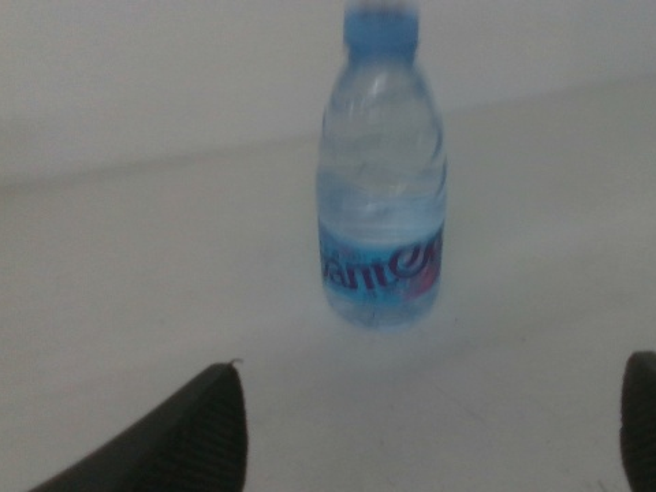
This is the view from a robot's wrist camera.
Input: Determine how far the end effector tips are from the bottle.
Output: 0.178 metres
